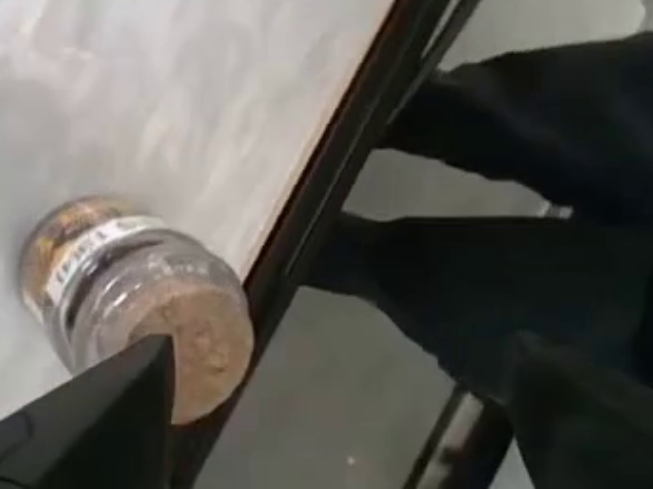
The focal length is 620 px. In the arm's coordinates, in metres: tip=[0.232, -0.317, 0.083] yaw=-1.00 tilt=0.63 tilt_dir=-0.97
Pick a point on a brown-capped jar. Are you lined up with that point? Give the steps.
Brown-capped jar: pixel (124, 282)
Where the gripper would land if lowered straight down: (136, 240)
Offset right in the picture ≈ -0.021 m
Offset up in the picture ≈ 0.005 m (measured parallel to the ground, though from here the point appears below the landing spot)
Picture right, in the arm's axes = (cos(yaw), sin(yaw)) = (cos(-1.00), sin(-1.00)) = (0.540, -0.841)
Picture up, in the arm's axes = (-sin(yaw), cos(yaw)) = (0.841, 0.540)
Move = offset right · picture right + offset up · picture up = -0.021 · (0.540, -0.841) + 0.005 · (0.841, 0.540) = (-0.007, 0.020) m
Target = tip + move = (0.232, -0.317) + (-0.007, 0.020) = (0.225, -0.297) m
Distance to move = √((-0.007)² + 0.020²) = 0.021 m
Lined up (within 0.02 m)? 0.021 ≥ 0.02, so no
